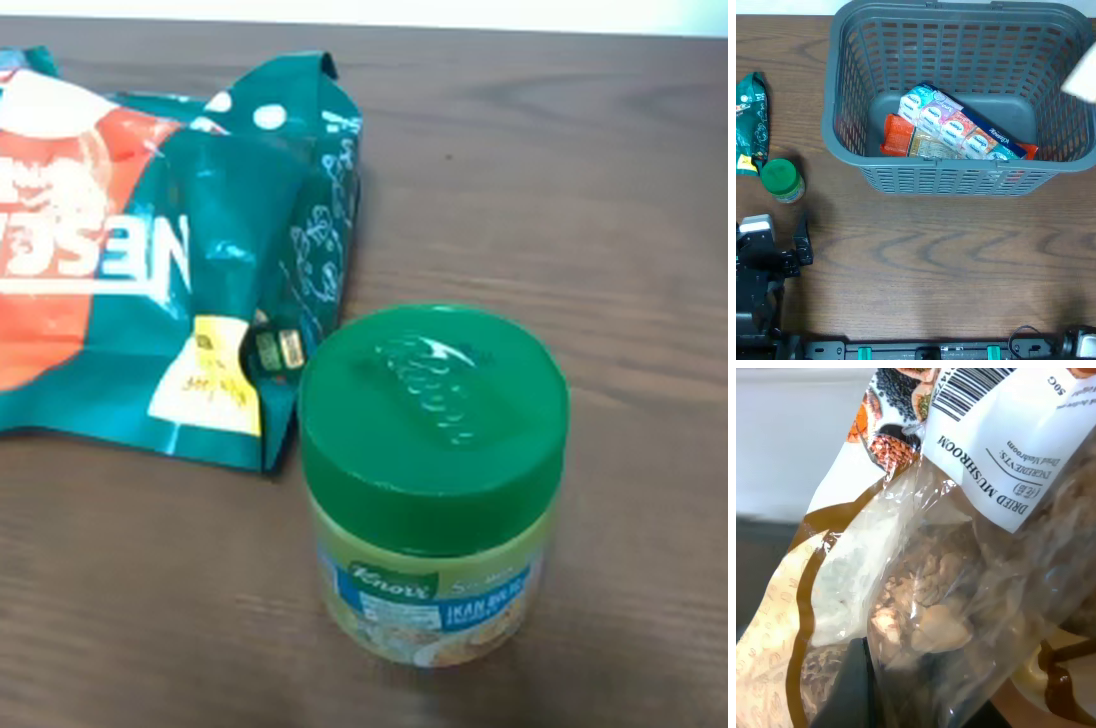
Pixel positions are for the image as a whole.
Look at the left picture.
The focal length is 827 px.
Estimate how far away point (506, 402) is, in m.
0.20
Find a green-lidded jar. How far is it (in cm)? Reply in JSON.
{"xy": [435, 493], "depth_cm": 17.9}
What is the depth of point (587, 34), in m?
0.55
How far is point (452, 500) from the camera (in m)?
0.18
